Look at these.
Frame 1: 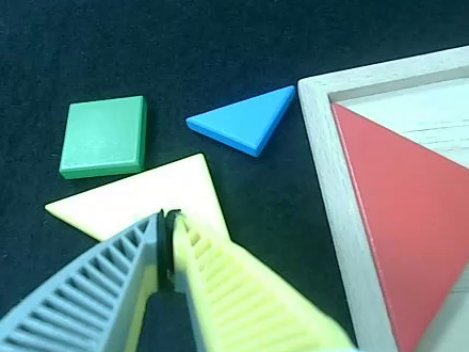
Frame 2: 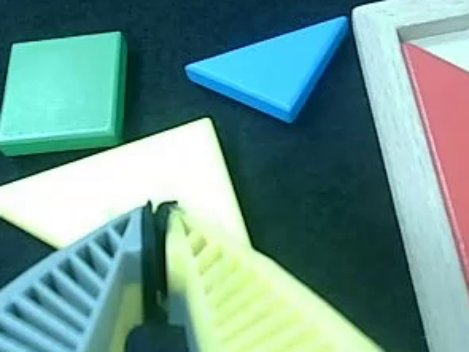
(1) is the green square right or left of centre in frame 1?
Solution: left
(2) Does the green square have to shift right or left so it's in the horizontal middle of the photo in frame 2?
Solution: right
